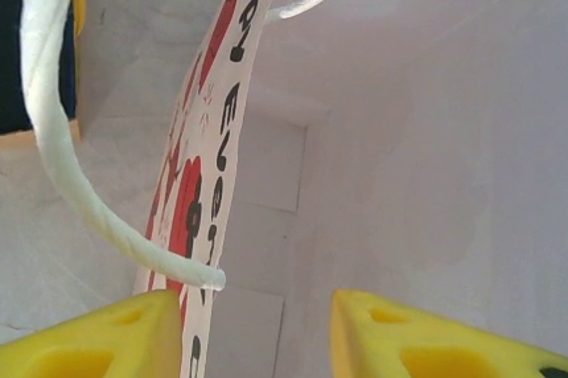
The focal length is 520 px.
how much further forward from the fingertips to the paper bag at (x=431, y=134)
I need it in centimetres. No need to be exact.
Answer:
About 15 centimetres
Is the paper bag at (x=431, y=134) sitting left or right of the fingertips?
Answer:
Right
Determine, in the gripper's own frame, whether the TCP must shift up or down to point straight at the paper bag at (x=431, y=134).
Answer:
Down
